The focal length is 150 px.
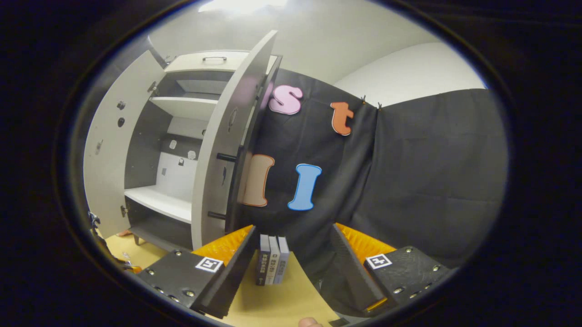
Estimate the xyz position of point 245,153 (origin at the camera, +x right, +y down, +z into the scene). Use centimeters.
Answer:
(-14.2, -4.6, 42.6)

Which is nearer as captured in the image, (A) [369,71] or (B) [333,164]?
(B) [333,164]

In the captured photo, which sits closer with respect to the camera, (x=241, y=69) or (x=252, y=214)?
(x=241, y=69)

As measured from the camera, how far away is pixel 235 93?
0.190 meters

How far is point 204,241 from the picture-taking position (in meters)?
0.175

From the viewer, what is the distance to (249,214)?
2.678 feet

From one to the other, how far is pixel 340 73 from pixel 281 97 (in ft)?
4.545

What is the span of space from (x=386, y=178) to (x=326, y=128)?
0.514 m

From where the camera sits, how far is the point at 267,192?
83.3 centimetres

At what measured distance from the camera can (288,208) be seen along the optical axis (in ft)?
2.842

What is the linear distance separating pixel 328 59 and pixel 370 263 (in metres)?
2.018

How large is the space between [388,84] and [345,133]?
783mm

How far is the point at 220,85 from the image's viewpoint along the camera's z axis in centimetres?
50.8

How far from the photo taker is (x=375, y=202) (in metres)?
0.772

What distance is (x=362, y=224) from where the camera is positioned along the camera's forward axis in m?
0.807

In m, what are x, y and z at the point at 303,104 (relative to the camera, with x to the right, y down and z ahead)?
(0.070, -0.441, 0.828)

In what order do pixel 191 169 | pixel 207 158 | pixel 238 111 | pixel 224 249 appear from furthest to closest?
pixel 191 169 > pixel 238 111 > pixel 207 158 > pixel 224 249
